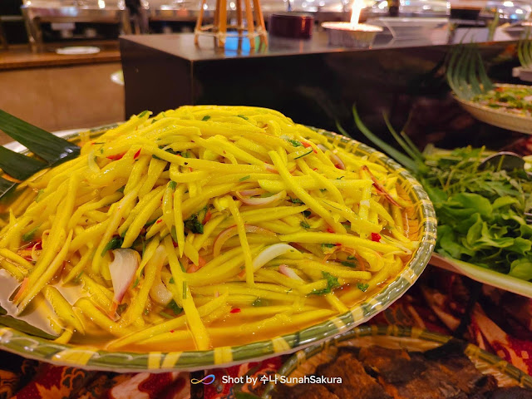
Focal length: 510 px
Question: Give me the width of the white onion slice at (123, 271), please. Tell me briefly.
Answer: 1.5 centimeters wide.

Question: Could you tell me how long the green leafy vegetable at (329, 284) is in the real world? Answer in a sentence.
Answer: It's about 1.9 centimeters long.

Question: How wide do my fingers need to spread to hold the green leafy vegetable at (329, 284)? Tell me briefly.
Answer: About 1.3 centimeters.

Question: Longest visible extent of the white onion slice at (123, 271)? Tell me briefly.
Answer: Roughly 3.3 centimeters.

